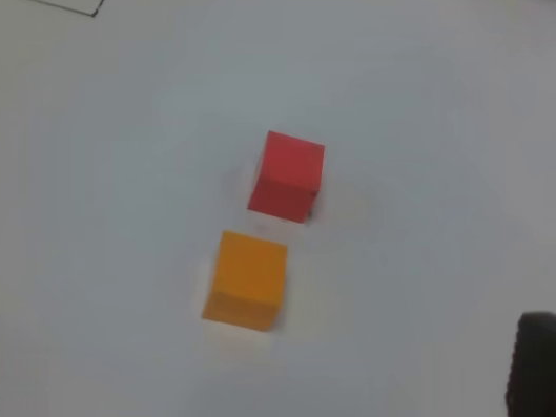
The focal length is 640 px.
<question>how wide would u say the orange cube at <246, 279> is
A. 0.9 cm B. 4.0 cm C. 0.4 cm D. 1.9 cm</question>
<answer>B. 4.0 cm</answer>
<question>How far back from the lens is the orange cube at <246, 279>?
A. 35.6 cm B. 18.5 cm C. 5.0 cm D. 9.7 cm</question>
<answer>A. 35.6 cm</answer>
